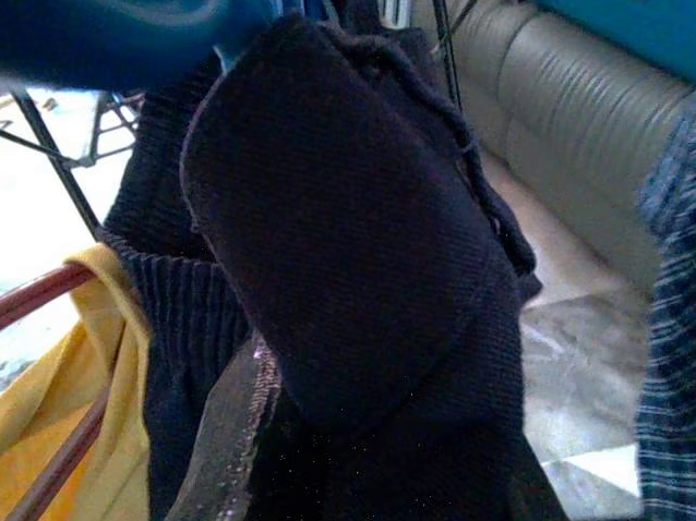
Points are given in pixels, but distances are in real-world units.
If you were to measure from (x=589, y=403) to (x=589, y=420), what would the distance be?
1.08 inches

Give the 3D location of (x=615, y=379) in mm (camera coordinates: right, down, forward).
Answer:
(456, 203, 748)

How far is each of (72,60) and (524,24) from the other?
1.039m

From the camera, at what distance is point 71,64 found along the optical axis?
0.218 feet

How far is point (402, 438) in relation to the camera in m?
0.057

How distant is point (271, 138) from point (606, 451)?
32.60 inches

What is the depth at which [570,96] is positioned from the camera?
814 millimetres

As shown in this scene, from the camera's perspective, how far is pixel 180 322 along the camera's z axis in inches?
4.04

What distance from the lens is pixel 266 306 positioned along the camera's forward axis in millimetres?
60

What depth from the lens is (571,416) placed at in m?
0.724

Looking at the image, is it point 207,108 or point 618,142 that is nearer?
point 207,108

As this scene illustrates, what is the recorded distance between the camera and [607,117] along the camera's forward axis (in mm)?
743

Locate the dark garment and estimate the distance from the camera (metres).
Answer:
(348, 262), 0.056 metres

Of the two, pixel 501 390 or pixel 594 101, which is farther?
pixel 594 101

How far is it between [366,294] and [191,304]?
0.200 ft

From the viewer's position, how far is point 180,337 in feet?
0.338

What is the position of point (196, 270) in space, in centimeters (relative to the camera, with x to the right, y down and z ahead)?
(-3.5, 0.2, 10.3)

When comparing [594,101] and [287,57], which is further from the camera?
[594,101]
